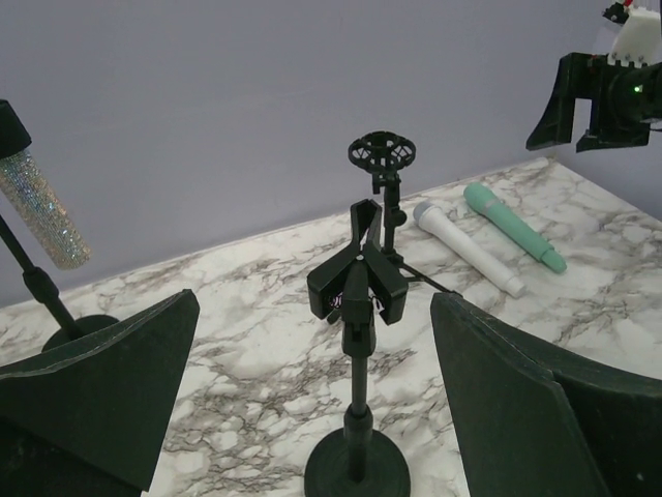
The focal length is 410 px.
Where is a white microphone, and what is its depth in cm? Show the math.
Position in the image: (430, 220)
Edge pixels: (416, 207), (525, 290)
Size in pixels = √((525 − 416)² + (290 − 207)²) = 137 px
Physical size ≈ 23.1 cm
Distance from the camera = focal length × physical size / size in pixels = 410 × 23.1 / 137 = 69.1 cm
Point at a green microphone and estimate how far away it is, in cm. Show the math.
Position in the image: (481, 199)
Edge pixels: (467, 186), (562, 272)
Size in pixels = √((562 − 467)² + (272 − 186)²) = 128 px
Physical size ≈ 22.5 cm
Distance from the camera = focal length × physical size / size in pixels = 410 × 22.5 / 128 = 72.1 cm
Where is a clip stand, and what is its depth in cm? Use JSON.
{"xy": [355, 461], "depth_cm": 37.5}
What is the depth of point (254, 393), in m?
0.501
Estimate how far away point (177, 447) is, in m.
0.453
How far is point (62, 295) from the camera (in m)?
0.640
